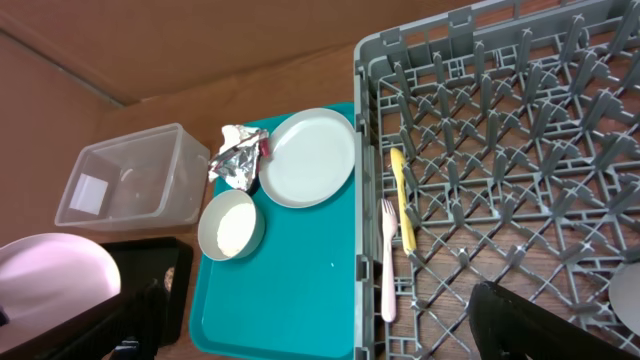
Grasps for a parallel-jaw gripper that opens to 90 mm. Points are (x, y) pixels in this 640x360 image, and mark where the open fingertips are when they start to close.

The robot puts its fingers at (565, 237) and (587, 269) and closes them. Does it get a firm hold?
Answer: Yes

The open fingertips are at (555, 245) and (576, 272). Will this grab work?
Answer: No

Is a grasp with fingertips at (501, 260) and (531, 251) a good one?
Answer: Yes

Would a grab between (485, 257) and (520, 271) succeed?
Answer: No

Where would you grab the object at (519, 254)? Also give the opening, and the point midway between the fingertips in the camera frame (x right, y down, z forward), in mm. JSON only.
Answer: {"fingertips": [[497, 250], [533, 263]], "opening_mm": 37, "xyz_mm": [226, 90, 368]}

